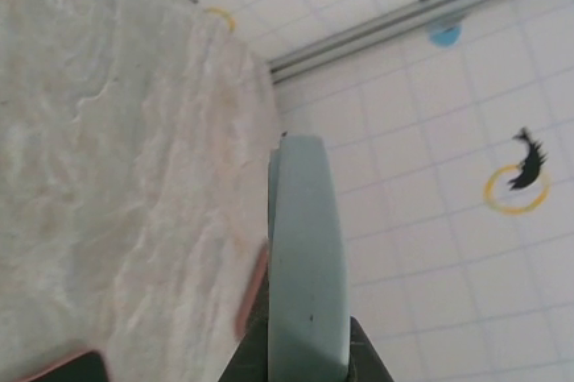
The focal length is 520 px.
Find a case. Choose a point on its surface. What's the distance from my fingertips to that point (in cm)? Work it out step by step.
Where the fingertips would meet: pixel (304, 344), depth ≈ 9.6 cm
Case: pixel (306, 244), depth ≈ 8.4 cm
Ahead = object depth - fingertip depth = 8.4 - 9.6 = -1.2 cm
Right of the fingertips ≈ 0.0 cm
Down from the fingertips ≈ -2.0 cm
Straight-line distance = √(ahead² + right² + down²) = √((-1.2)² + 0.0² + (-2.0)²) = 2.3 cm
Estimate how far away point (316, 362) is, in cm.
7.6
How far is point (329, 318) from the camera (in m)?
0.078
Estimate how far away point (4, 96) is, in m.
0.344
